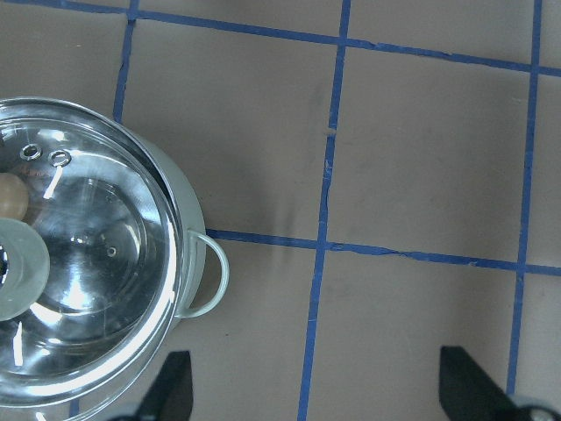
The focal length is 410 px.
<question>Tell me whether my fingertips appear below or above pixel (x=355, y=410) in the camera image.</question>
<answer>above</answer>
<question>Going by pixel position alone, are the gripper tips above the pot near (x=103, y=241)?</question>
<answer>no</answer>
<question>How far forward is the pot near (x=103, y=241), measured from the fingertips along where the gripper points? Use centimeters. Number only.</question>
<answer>25.4</answer>
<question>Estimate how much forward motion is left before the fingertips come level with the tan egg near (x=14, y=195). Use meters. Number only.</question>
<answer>0.229</answer>
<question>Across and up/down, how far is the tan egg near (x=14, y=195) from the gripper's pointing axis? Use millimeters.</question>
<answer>left by 266 and up by 47</answer>
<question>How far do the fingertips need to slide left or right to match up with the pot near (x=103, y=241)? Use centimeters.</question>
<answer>left by 19.4</answer>
